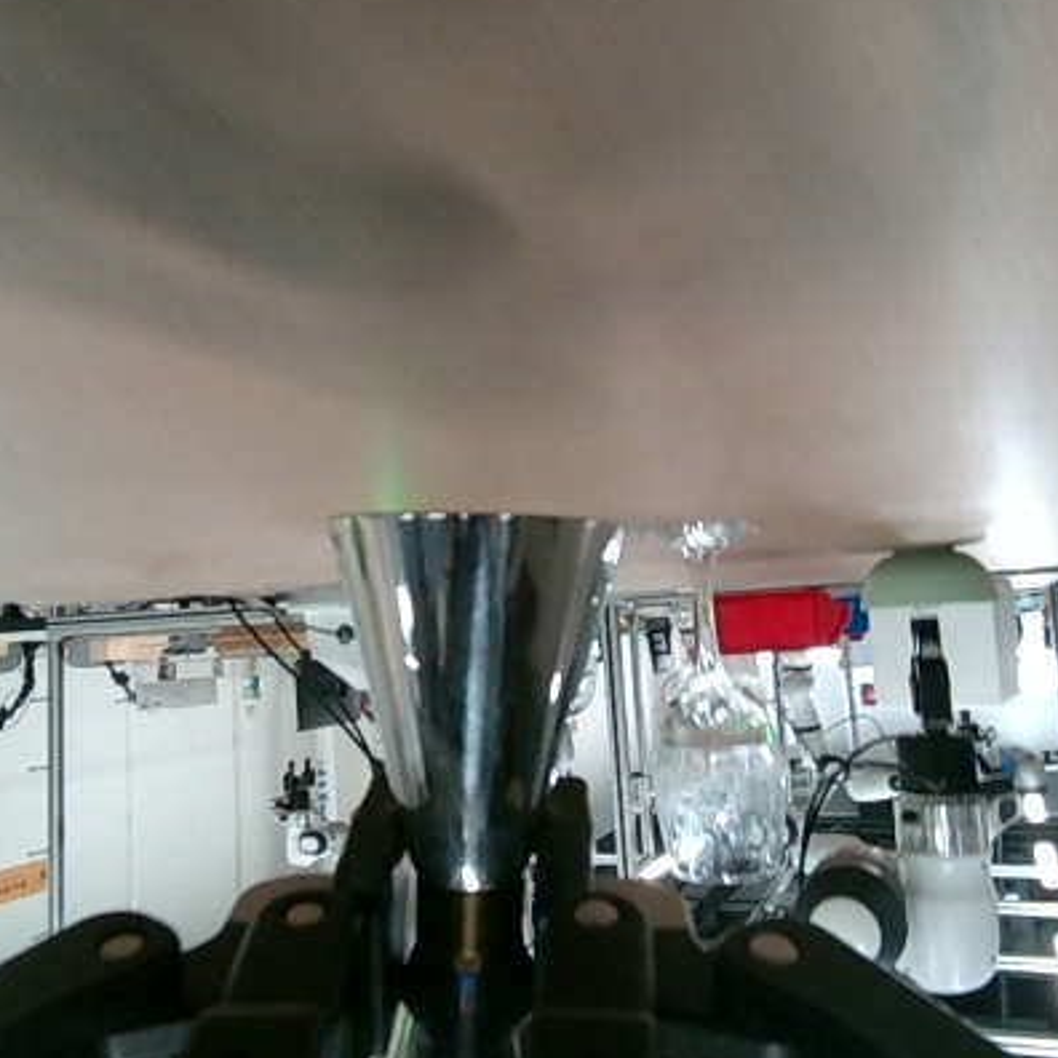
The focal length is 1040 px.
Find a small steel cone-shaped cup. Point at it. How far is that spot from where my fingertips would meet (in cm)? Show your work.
Where the fingertips would meet: pixel (475, 875), depth ≈ 16.4 cm
Small steel cone-shaped cup: pixel (474, 605), depth ≈ 13.0 cm
Ahead = object depth - fingertip depth = 13.0 - 16.4 = -3.4 cm
Right of the fingertips ≈ 0.2 cm
Down from the fingertips ≈ -4.7 cm
Total distance = sqrt(ahead^2 + right^2 + down^2) = sqrt((-3.4)^2 + 0.2^2 + (-4.7)^2) = 5.8 cm
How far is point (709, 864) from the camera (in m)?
0.565
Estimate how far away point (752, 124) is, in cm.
10.6
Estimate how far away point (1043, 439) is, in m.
0.341
